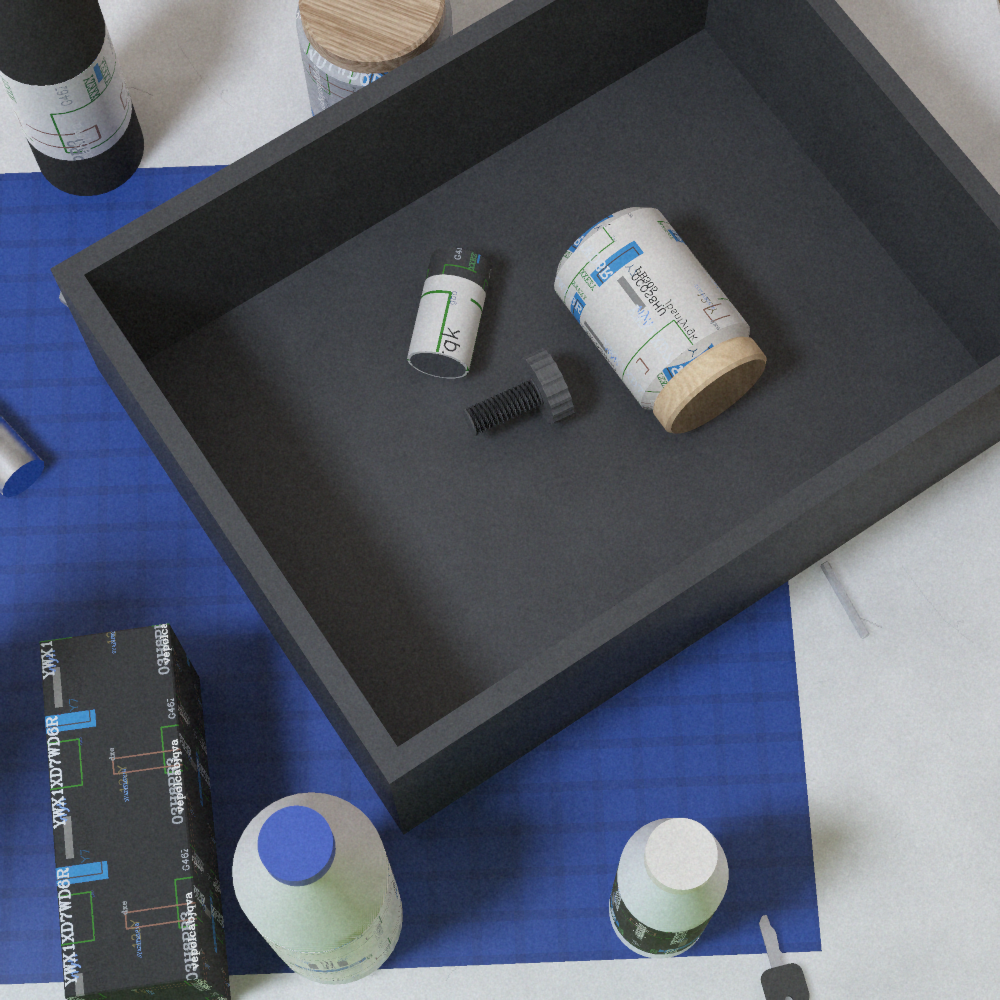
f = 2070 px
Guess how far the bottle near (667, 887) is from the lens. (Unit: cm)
Approximately 85.8 cm.

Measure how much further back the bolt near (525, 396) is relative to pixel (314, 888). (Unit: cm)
It's 22.6 cm deeper.

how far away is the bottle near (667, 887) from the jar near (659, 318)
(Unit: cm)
It comes to 30.5 cm.

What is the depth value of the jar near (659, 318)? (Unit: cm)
The depth is 103.1 cm.

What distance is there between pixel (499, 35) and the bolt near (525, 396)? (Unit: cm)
My estimate is 18.2 cm.

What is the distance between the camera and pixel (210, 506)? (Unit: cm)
About 94.6 cm from the camera.

